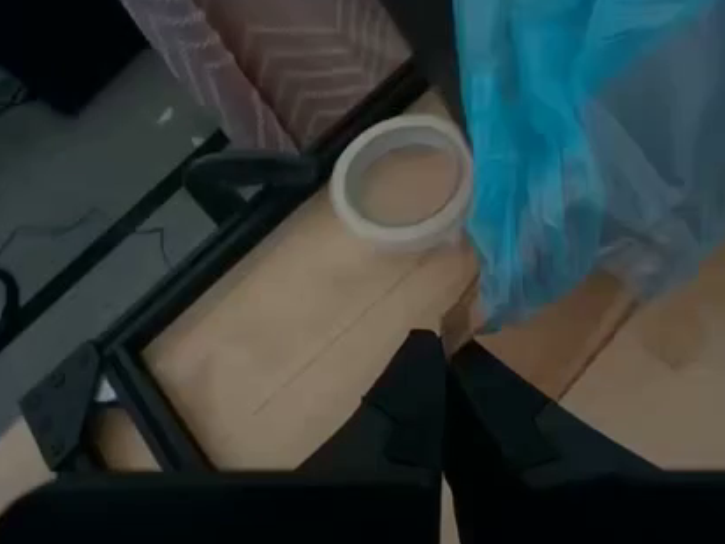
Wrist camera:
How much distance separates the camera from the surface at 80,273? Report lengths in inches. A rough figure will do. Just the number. 59
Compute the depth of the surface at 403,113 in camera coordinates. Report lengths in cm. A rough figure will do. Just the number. 43
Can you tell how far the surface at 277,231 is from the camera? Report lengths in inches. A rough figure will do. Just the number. 16
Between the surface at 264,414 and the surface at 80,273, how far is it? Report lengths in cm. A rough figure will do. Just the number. 134
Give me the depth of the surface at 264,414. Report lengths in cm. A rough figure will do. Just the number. 35
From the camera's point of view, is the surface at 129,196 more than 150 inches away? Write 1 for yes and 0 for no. 0
